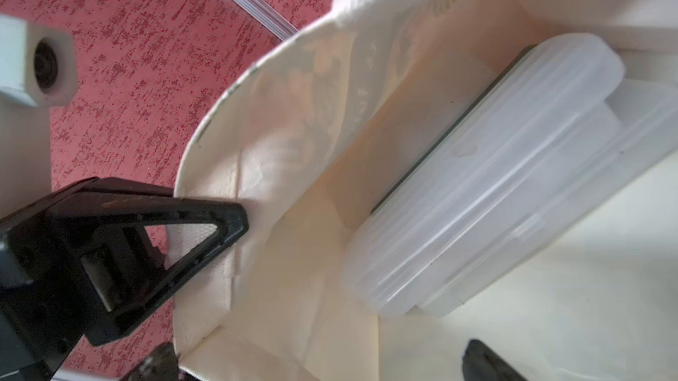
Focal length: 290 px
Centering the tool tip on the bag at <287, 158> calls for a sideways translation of 0.6 in left.
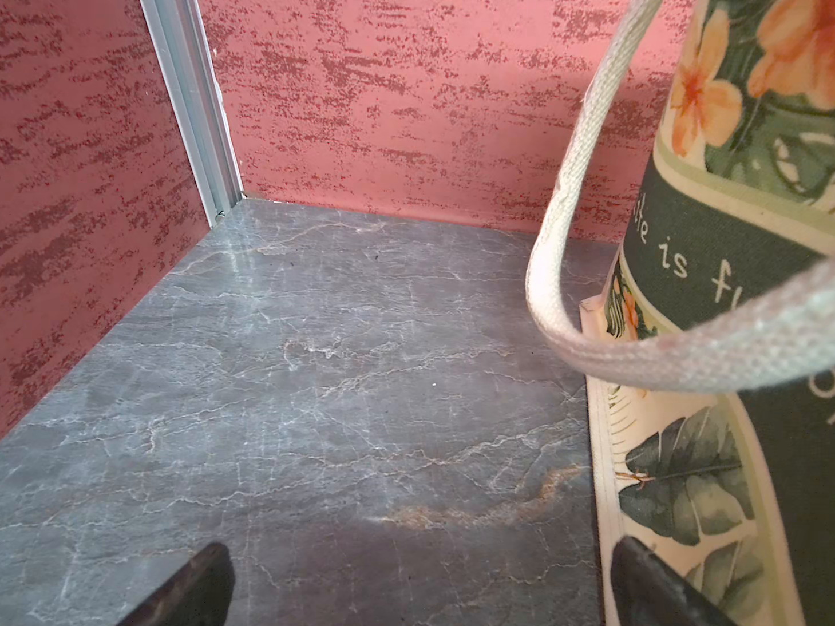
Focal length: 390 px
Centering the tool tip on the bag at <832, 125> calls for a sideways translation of 3.9 in right.
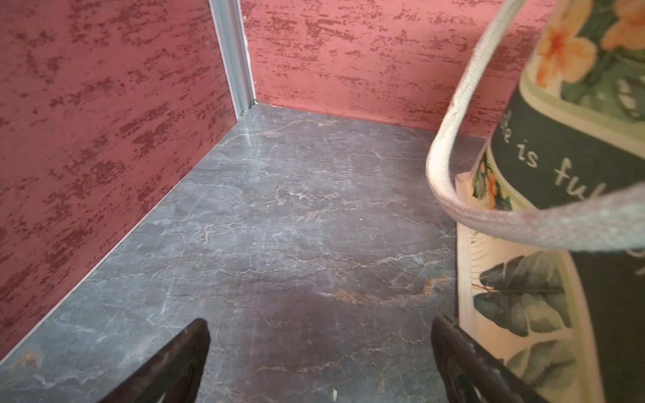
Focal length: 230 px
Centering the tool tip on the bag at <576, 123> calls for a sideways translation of 5.1 in right.
